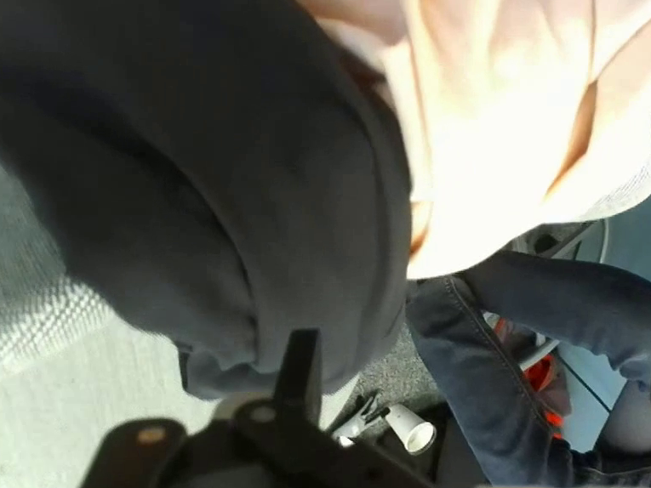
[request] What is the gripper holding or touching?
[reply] Its tip overlaps the dark grey cloth in view, but it isn't clear whether it is touching or holding it.
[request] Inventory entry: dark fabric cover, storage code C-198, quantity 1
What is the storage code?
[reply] C-198
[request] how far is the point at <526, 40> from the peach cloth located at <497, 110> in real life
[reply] 2.2 cm
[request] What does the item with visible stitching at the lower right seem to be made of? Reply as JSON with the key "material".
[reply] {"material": "denim"}
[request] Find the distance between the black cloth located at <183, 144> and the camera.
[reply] 18.2 cm
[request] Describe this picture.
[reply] A close view from above shows a large dark cloth, a brightly lit peach cloth and dark blue jeans, with a black gripper at the bottom edge and a small white cup-shaped object on the grey floor.
